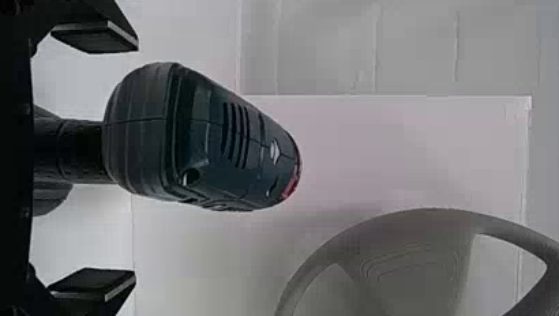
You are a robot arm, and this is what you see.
From the lens, point (438, 86) is about 852 mm away.
The distance from the camera to point (282, 219) is 304 mm.
The camera is separated from point (446, 166) by 291 mm.
Ranking point (548, 108) and point (342, 239) by depth, the farther comes out as point (548, 108).
Seen from the camera, point (359, 87) lies at a depth of 862 mm.
The depth of point (462, 188) is 291 mm.
